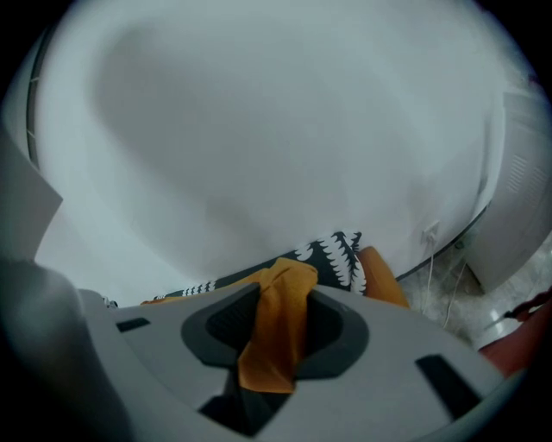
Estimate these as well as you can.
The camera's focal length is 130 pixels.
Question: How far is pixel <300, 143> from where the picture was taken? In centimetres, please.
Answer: 19.8

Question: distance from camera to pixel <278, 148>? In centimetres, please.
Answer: 20.4

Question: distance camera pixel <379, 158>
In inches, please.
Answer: 7.9

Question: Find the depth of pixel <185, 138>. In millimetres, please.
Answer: 187

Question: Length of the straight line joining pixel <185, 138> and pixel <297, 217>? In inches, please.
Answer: 10.8

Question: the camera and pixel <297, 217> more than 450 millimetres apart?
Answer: no

